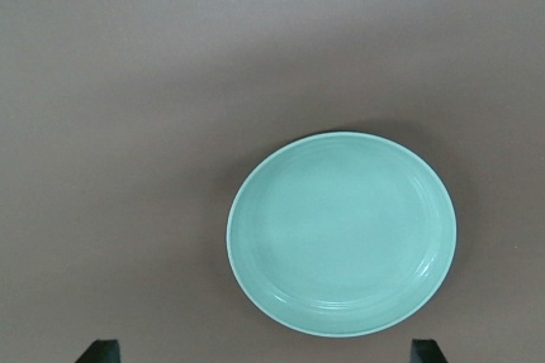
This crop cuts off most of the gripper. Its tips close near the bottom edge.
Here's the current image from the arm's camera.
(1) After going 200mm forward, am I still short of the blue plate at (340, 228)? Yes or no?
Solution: Yes
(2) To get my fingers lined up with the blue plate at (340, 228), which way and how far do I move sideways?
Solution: 48mm to the right.
